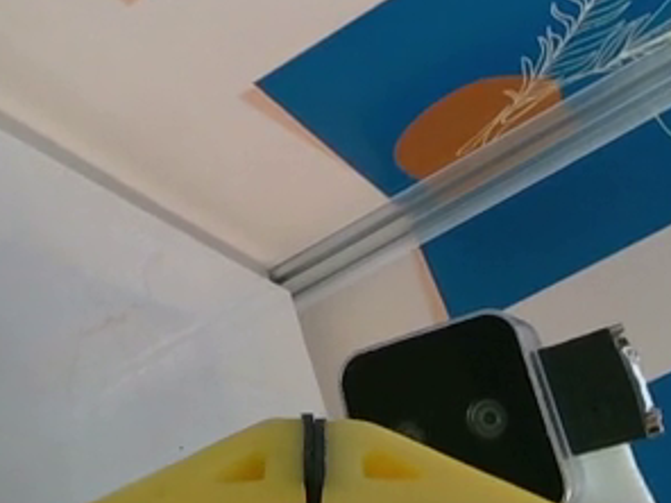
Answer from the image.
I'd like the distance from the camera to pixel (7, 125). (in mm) The depth is 599 mm.
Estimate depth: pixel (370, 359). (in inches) Depth: 7.9 in.
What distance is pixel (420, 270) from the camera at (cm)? That's 88.6 cm.
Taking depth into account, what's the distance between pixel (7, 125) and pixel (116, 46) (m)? About 0.093 m.
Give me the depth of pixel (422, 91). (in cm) About 74.9 cm.
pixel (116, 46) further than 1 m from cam no
